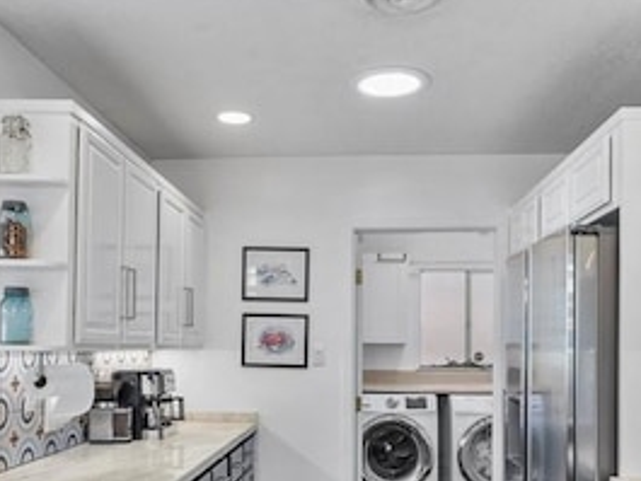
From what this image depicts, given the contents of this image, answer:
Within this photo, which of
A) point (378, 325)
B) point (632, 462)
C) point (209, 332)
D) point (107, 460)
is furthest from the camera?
point (378, 325)

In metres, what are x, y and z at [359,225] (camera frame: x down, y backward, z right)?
(-0.06, -4.13, 0.23)

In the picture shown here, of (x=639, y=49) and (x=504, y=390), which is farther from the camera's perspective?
(x=504, y=390)

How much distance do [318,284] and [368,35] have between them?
71.7 inches

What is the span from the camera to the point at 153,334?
306 centimetres

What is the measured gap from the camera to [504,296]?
3.60 metres

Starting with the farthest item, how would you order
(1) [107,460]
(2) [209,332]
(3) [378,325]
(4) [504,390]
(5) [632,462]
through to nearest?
(3) [378,325] > (2) [209,332] > (4) [504,390] > (1) [107,460] > (5) [632,462]

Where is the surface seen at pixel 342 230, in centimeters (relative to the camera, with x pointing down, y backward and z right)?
(-4, -413, 13)

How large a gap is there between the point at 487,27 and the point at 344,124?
1.17m

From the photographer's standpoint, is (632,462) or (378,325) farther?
(378,325)

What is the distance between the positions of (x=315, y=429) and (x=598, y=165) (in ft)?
7.25

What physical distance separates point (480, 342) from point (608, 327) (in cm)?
358

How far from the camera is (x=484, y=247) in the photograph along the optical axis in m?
5.91

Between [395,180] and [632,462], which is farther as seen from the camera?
[395,180]

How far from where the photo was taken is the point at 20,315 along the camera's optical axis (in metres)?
2.20

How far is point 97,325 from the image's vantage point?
2427mm

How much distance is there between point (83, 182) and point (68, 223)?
162 millimetres

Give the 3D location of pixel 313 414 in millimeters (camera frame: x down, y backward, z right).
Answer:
(1042, -3977, -45)

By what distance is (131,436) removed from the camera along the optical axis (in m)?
3.17

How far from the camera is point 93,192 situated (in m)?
2.42

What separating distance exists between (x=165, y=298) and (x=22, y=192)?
1.10 metres

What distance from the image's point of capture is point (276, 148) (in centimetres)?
405

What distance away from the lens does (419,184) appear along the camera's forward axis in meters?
4.14
